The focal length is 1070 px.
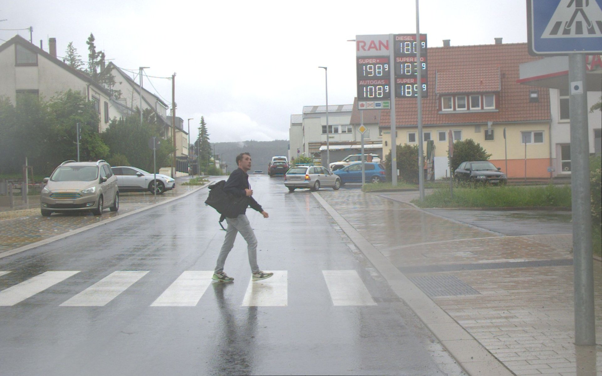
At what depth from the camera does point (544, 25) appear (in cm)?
850

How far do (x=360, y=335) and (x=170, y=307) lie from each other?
116 inches

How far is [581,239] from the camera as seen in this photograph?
19359 mm

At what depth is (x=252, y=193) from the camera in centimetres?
1416

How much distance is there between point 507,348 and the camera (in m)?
8.71

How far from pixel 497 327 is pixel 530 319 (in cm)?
60

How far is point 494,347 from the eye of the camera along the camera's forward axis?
8.78m

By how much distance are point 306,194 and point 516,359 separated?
1973 inches

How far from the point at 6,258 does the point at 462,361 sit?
11.6m

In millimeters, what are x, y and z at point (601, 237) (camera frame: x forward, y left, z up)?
(16109, -4532, -800)

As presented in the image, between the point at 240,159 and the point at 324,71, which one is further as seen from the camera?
the point at 240,159

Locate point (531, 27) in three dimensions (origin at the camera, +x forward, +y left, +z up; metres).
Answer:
(8.56, -1.85, 1.24)

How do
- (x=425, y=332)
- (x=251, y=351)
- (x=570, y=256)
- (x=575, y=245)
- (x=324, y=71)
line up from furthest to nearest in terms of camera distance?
(x=575, y=245)
(x=570, y=256)
(x=251, y=351)
(x=425, y=332)
(x=324, y=71)

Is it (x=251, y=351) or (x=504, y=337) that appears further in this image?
(x=251, y=351)

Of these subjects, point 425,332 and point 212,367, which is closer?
point 212,367

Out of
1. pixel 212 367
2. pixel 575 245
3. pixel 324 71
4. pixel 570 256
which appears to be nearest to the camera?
pixel 212 367

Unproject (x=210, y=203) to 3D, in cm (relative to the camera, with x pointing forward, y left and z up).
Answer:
(1401, 115, -25)

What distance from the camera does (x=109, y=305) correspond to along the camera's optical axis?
38.9 feet

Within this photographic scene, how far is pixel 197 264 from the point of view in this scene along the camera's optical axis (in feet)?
54.1

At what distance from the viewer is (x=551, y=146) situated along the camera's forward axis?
74.1 metres

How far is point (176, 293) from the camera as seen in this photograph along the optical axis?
13167 mm

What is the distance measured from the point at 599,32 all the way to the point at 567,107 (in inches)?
2658

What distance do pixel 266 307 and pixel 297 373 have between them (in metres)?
3.73
